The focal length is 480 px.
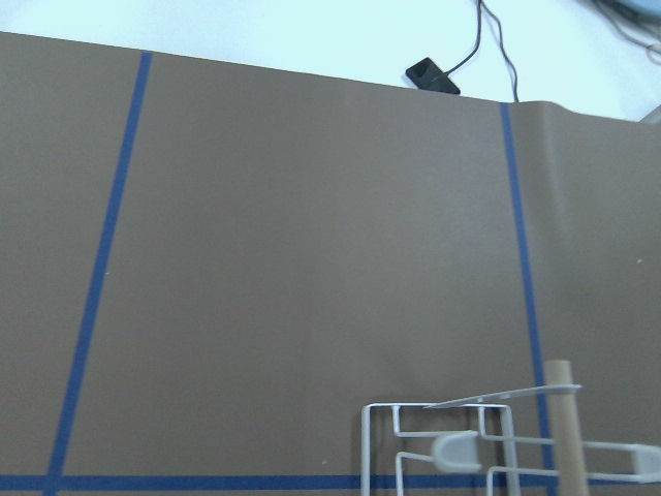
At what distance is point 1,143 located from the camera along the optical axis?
0.420 metres

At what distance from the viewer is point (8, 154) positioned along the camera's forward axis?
1.374ft

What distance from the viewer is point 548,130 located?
0.544m

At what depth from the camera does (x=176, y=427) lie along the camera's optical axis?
1.203 ft

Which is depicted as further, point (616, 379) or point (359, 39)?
point (359, 39)

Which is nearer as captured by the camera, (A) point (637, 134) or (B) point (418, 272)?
(B) point (418, 272)

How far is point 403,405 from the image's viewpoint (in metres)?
0.403

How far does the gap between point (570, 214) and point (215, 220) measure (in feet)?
1.238

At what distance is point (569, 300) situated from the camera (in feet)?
1.592

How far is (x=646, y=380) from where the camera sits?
477mm

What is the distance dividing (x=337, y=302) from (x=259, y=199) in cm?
12.2

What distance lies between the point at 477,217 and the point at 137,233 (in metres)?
0.334

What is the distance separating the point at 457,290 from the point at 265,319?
188 millimetres

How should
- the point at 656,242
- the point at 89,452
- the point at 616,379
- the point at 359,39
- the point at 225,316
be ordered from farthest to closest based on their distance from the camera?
1. the point at 359,39
2. the point at 656,242
3. the point at 616,379
4. the point at 225,316
5. the point at 89,452

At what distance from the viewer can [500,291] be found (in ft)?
1.555

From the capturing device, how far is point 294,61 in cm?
64.2

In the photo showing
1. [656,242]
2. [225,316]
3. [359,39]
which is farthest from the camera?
[359,39]

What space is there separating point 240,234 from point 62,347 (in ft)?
0.550

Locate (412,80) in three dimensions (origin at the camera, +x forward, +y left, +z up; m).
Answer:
(0.672, -0.115, 0.238)

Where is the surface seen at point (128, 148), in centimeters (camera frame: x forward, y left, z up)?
(44.4, 18.7, 9.4)

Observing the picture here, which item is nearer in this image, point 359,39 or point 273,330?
point 273,330

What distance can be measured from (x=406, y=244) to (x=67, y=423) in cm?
32.4

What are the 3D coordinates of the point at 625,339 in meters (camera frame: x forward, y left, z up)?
(0.487, -0.300, -0.091)
